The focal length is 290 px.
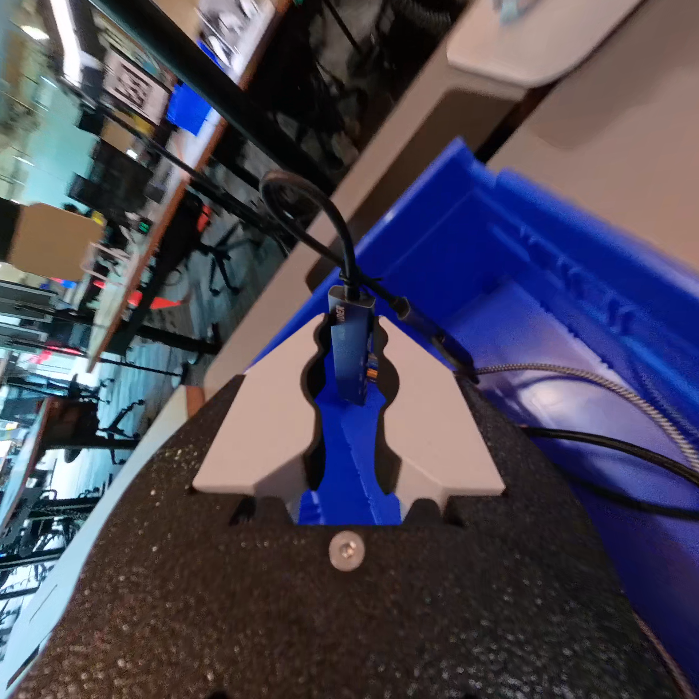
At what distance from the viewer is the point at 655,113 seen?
0.580ft

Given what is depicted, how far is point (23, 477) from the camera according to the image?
2.025m

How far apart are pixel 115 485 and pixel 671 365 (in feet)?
2.723

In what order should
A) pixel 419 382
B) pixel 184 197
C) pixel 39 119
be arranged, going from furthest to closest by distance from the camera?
1. pixel 39 119
2. pixel 184 197
3. pixel 419 382

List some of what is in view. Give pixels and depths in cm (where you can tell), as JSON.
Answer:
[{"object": "blue plastic bin", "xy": [510, 264]}, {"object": "slim dark-blue USB hub", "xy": [350, 348], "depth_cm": 14.4}, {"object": "plain black cable", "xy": [624, 444]}, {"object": "plug", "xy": [419, 321], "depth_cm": 13.9}, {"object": "braided silver cable", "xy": [614, 385]}]

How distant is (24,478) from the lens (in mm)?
2024

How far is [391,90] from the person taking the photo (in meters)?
1.624

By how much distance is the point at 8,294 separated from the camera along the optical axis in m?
1.768

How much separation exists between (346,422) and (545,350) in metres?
0.168

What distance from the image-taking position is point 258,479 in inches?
2.56

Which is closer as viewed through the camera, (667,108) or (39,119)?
(667,108)

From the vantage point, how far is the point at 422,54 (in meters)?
1.505

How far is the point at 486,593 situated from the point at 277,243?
2.064 metres

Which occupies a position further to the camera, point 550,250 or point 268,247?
point 268,247

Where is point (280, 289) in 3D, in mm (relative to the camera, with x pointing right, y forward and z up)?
(-100, 423, 87)

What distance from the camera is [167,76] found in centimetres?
178.3

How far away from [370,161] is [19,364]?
210.13 inches

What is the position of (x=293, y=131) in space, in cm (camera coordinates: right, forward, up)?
(-38.4, 201.7, 150.1)
